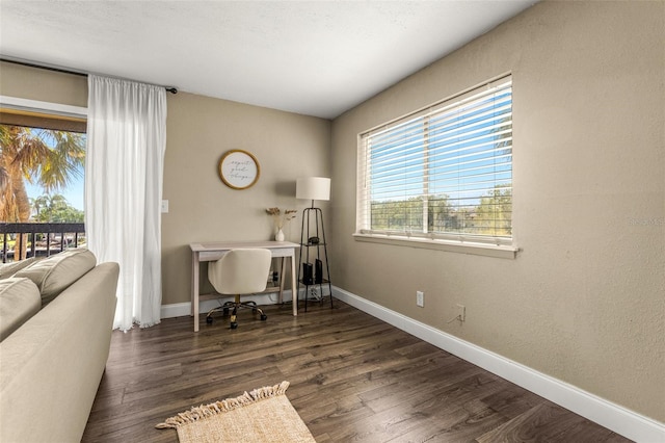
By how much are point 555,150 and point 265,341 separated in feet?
8.40

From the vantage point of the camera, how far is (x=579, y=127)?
1.78m

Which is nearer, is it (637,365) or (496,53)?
(637,365)

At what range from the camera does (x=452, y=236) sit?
2561 millimetres

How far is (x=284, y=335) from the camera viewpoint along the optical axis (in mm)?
2852

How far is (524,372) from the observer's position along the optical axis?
79.2 inches

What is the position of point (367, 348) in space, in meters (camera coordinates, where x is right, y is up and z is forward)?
(0.29, -1.05, 2.58)

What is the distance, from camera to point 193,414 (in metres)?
1.69

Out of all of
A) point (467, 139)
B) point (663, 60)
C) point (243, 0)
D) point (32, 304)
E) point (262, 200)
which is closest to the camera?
point (32, 304)

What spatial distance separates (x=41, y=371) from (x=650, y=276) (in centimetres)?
242

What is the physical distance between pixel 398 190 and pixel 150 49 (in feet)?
8.20

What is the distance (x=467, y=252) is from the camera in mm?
2398

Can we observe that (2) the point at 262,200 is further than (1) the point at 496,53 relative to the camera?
Yes

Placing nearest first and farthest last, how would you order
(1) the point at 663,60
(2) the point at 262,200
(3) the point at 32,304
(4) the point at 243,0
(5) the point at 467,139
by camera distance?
(3) the point at 32,304 < (1) the point at 663,60 < (4) the point at 243,0 < (5) the point at 467,139 < (2) the point at 262,200

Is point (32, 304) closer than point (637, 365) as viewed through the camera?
Yes

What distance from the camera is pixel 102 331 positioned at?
5.72ft

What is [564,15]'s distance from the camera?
183 centimetres

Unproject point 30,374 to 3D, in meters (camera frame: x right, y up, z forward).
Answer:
(-0.73, -0.37, 0.76)

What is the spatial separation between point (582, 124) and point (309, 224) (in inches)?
118

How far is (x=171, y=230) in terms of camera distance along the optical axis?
336 cm

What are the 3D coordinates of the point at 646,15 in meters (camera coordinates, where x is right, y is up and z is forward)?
(1.53, 1.00, 1.52)

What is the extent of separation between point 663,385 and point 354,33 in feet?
8.81

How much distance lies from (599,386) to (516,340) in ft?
1.49
